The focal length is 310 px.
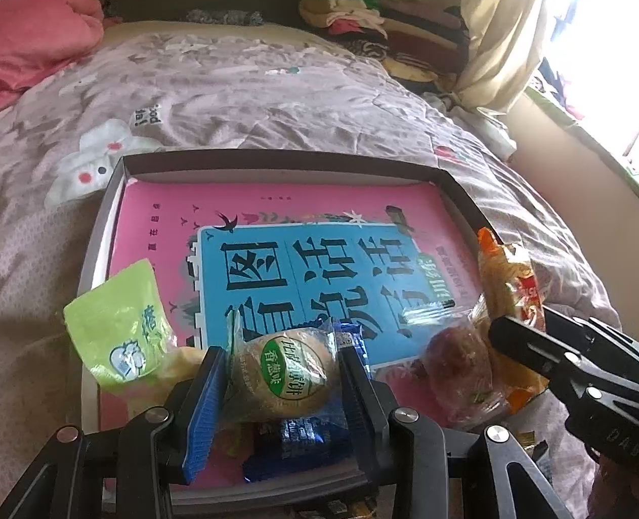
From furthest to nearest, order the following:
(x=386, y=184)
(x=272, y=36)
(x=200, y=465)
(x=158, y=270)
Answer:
(x=272, y=36) > (x=386, y=184) > (x=158, y=270) > (x=200, y=465)

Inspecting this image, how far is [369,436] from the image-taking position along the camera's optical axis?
0.072 m

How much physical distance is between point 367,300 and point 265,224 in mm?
89

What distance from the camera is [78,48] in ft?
1.436

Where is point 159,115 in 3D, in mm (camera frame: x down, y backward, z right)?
(-164, -287, -172)

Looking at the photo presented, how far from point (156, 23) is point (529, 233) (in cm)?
173.1

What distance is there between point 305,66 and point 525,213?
1.825 feet

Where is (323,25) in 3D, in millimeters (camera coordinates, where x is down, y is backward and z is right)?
(-1220, -1292, 57)

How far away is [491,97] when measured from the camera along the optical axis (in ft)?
4.222

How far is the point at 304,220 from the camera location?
0.763ft

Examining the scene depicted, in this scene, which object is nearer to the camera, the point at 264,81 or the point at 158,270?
the point at 158,270

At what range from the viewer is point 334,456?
4.65 inches

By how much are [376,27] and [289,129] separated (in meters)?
1.437

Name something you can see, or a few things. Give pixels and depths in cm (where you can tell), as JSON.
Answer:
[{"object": "blue cookie pack", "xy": [297, 445], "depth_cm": 11.4}, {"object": "clear-wrapped red snack", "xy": [459, 364]}, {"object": "green pouch", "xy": [122, 329]}, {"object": "shallow grey box", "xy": [271, 163], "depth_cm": 24.4}, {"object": "round wrapped biscuit", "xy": [287, 377], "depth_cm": 9.9}]

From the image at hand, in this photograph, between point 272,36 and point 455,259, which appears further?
point 272,36

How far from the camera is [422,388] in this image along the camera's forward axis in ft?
0.544

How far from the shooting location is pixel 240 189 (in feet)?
0.777

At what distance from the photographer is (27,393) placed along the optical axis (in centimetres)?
9.5
